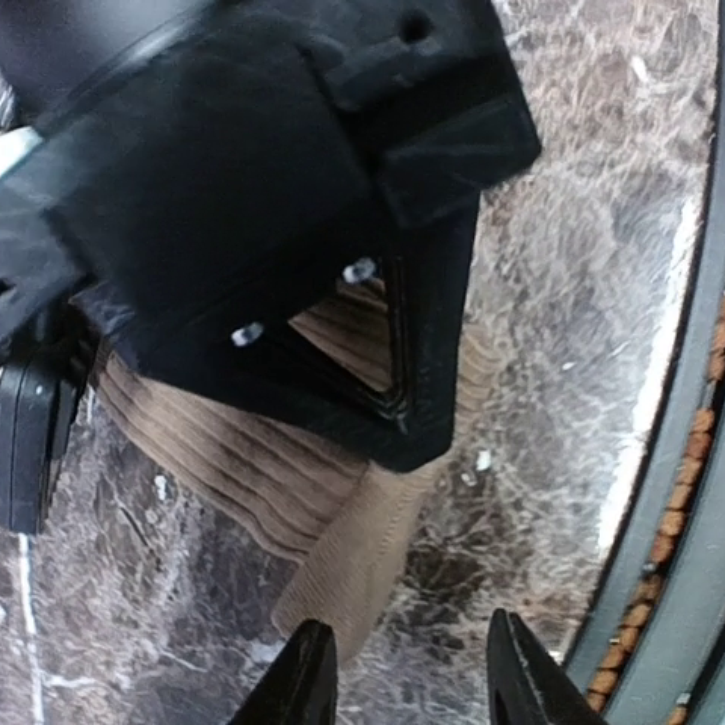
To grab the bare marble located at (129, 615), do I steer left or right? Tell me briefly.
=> Left, no doubt.
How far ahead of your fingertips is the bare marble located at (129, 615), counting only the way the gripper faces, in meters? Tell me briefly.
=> About 0.04 metres.
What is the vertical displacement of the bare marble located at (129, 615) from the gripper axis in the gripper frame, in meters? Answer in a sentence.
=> Go 0.06 metres down.
